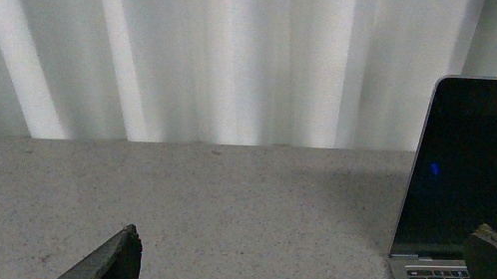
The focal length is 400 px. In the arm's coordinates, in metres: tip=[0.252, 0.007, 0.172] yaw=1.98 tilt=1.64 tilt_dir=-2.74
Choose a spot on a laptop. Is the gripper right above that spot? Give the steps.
Laptop: pixel (487, 211)
Going straight down, the gripper lands: below the image
Gap right in the image ~ 0.220 m
Gap up in the image ~ 0.250 m
Image right, in the arm's axes = (cos(yaw), sin(yaw)) = (cos(1.98), sin(1.98)) = (-0.398, 0.917)
Image up, in the arm's axes = (-sin(yaw), cos(yaw)) = (-0.917, -0.398)
Move = gap right * image right + gap up * image up = 0.220 * (-0.398, 0.917) + 0.250 * (-0.917, -0.398) = (-0.317, 0.102) m
Goal = tip + move = (0.252, 0.007) + (-0.317, 0.102) = (-0.065, 0.109) m
Distance to move = sqrt((-0.317)**2 + 0.102**2) = 0.333 m
Lined up (within 0.02 m)? 0.333 >= 0.02, so no
